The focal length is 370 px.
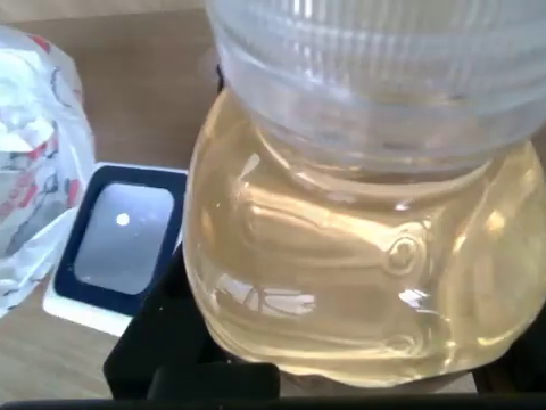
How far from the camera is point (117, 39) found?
0.469 metres

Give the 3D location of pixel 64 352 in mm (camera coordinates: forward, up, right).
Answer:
(294, -111, -156)

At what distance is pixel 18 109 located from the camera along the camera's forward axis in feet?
1.239

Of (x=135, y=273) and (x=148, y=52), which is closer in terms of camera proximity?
(x=135, y=273)

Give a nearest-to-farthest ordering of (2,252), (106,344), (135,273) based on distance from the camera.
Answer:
(135,273), (106,344), (2,252)

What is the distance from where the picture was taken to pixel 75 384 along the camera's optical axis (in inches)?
10.95

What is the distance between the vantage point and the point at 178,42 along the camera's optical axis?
0.426m

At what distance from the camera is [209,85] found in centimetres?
37.0

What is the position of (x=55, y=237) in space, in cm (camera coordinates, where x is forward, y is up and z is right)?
(29.3, -2.4, -16.2)

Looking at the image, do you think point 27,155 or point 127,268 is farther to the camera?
point 27,155

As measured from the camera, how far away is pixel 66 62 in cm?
33.7

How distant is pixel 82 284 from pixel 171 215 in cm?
7.0

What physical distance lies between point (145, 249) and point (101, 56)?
0.333 m

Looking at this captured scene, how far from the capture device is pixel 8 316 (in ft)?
1.078

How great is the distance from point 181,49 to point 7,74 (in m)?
0.161

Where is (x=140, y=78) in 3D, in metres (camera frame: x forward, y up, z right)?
(0.417, 0.138, -0.142)

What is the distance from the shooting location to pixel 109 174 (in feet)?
0.856

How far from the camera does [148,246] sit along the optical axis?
23.4cm

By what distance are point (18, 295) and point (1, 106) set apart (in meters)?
0.205

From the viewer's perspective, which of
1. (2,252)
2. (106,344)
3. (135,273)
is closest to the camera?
(135,273)

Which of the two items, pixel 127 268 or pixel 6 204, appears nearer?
pixel 127 268

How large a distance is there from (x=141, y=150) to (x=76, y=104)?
0.223 ft

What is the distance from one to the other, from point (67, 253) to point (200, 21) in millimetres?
301
